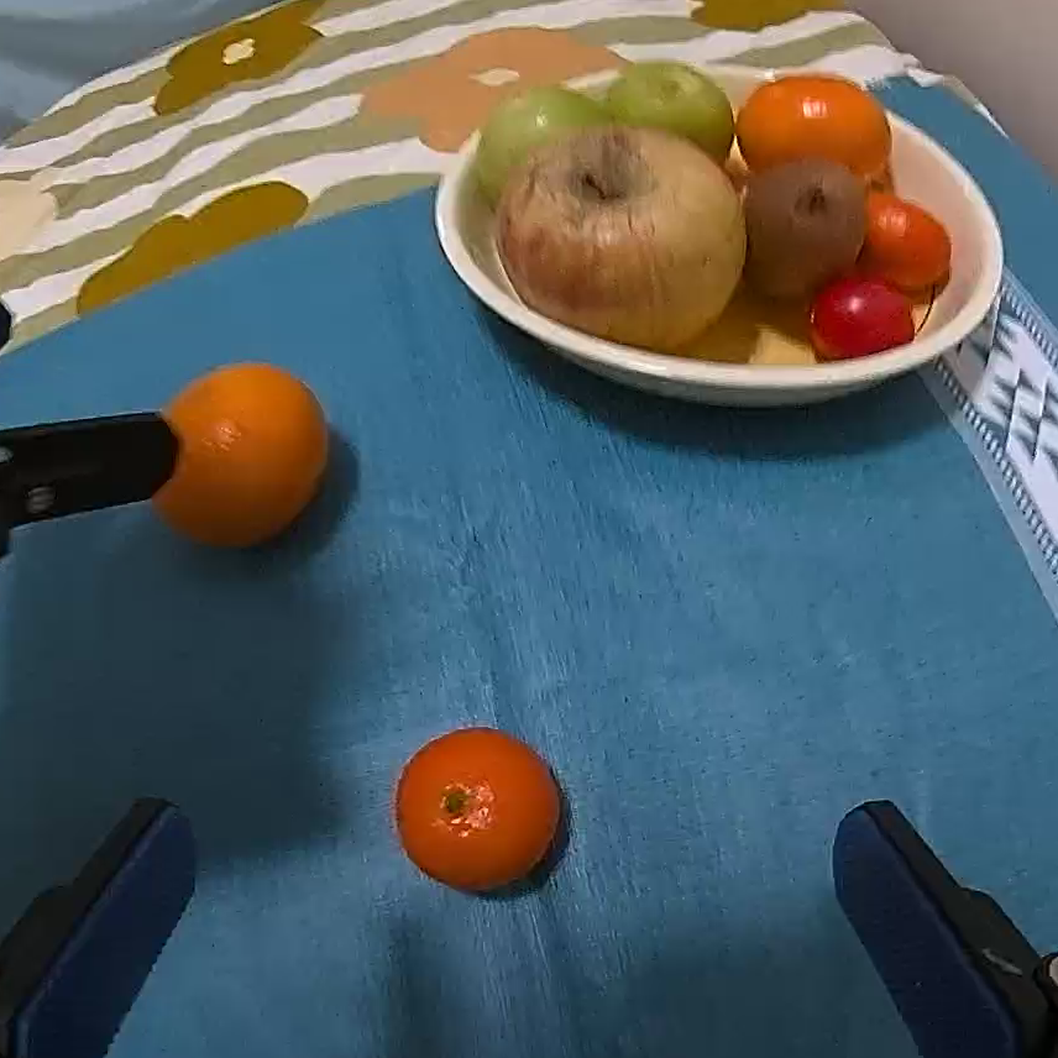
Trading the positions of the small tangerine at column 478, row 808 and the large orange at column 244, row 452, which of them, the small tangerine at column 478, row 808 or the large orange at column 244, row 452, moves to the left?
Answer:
the small tangerine
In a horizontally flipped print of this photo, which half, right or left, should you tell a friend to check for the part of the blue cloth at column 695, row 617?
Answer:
left
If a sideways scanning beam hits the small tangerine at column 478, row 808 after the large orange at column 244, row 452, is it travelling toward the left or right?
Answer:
right
